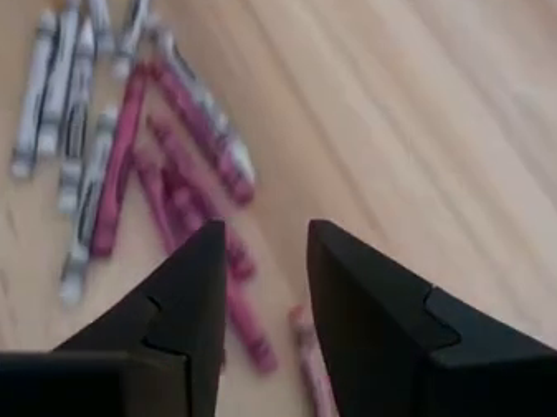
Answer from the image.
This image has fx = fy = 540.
I want a half-size crop that excludes the maroon crayon @ [119, 161]. Which half do I discard, left or right?
(A) left
(B) right
A
Would the grey crayon @ [53, 105] mostly fit inside a crop of the image's right half?
(A) no
(B) yes
A
